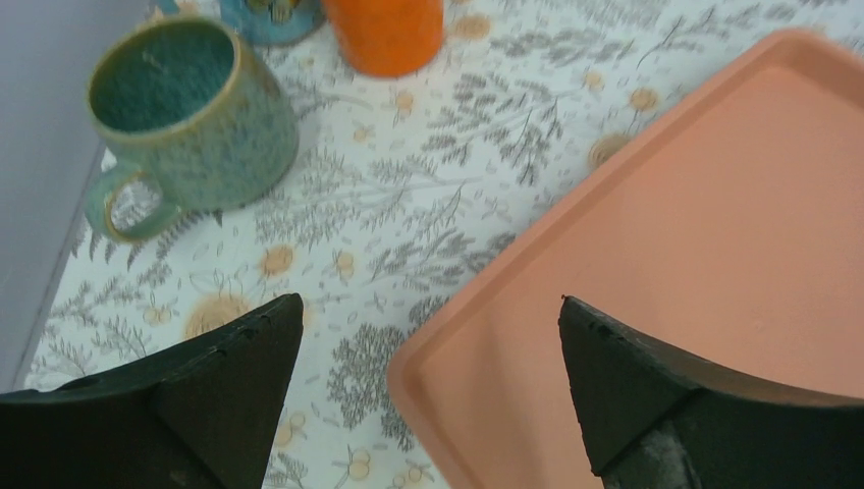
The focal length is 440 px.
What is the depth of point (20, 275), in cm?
31.0
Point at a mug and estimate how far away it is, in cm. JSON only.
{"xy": [187, 101], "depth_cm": 31.1}
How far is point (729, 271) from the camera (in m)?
0.239
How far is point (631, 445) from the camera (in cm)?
9.4
